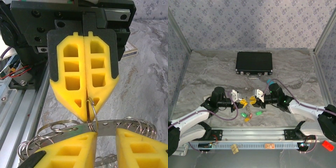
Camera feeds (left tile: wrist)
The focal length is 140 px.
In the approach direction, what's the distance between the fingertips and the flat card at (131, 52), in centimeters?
approx. 32.8 centimeters

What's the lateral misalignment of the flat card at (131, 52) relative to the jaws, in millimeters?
79 millimeters right

